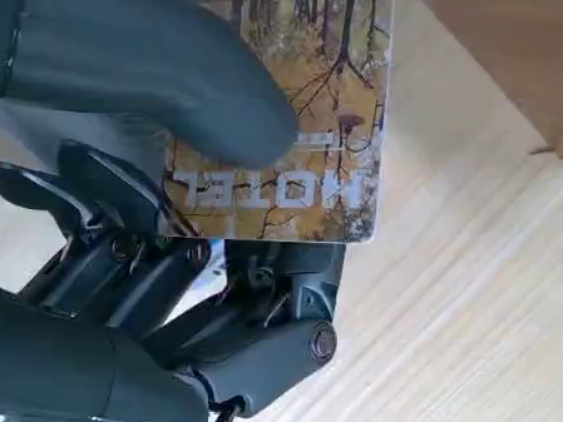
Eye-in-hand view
- What's the depth of the spot at x=280, y=420 in this frame?
- 9.4in
- Which would the camera see as farther away: the spot at x=13, y=268 or the spot at x=541, y=242?
- the spot at x=541, y=242
- Which is closer: the spot at x=464, y=64, the spot at x=462, y=304?
- the spot at x=464, y=64
- Distance of the spot at x=515, y=236 from the lens?
- 9.1in
- What's the z-distance of the spot at x=507, y=370 from the camera?
- 10.2in
